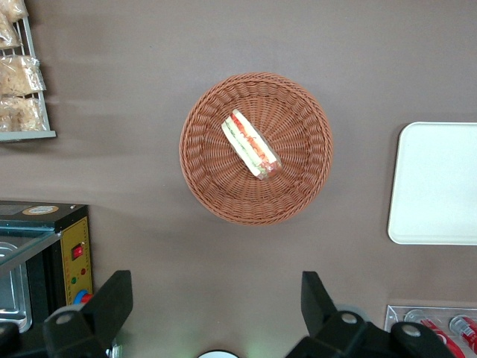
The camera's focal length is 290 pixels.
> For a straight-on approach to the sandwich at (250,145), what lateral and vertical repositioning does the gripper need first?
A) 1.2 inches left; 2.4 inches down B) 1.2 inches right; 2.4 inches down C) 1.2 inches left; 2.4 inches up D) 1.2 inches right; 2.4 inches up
D) 1.2 inches right; 2.4 inches up
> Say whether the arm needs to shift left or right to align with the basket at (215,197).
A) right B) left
B) left
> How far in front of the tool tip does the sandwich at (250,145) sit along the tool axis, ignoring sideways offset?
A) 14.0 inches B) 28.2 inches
A) 14.0 inches
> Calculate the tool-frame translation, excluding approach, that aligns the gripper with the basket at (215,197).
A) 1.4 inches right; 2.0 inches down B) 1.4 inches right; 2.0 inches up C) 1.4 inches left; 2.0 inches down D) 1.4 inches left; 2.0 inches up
C) 1.4 inches left; 2.0 inches down
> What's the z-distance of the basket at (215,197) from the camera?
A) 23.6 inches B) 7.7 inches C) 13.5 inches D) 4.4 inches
A) 23.6 inches
